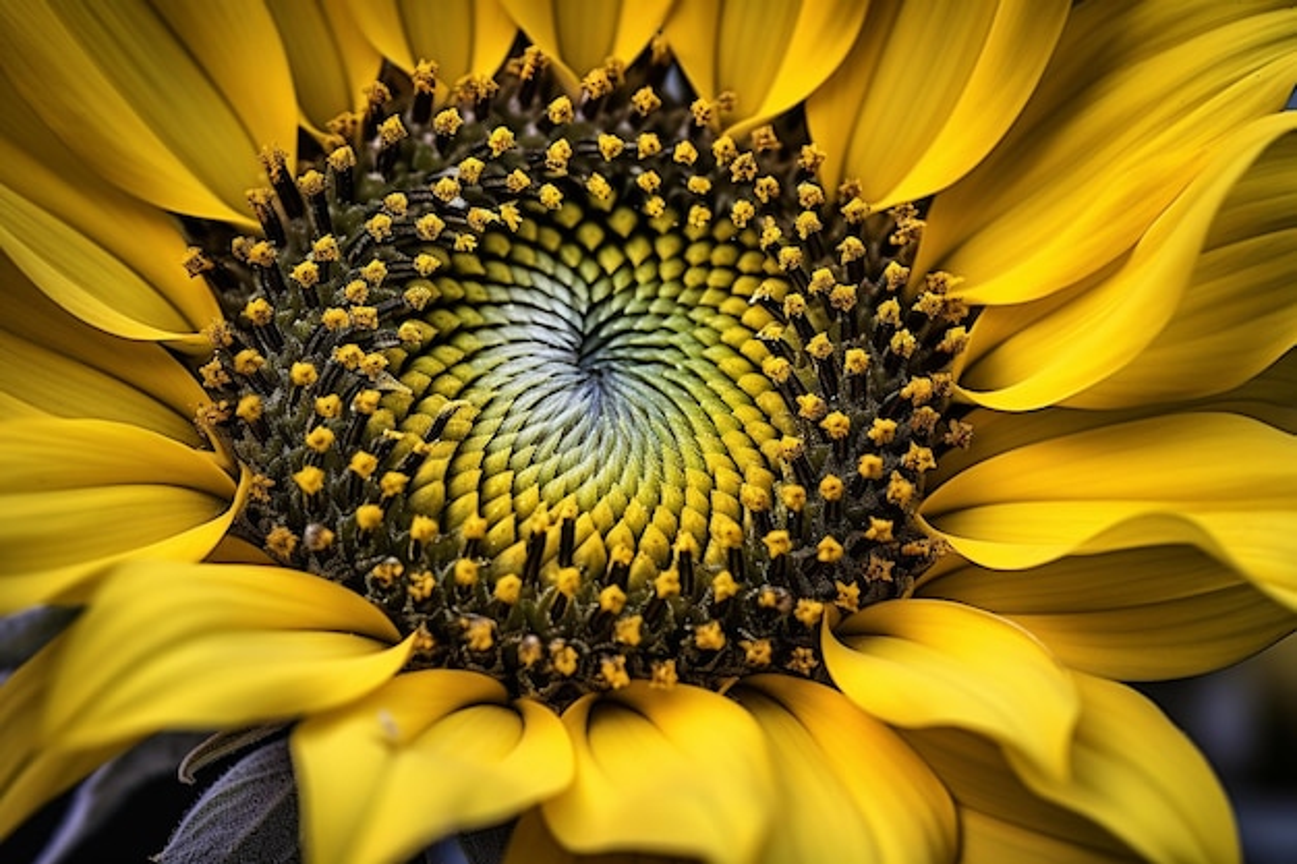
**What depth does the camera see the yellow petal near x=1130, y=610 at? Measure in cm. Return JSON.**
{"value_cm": 29}

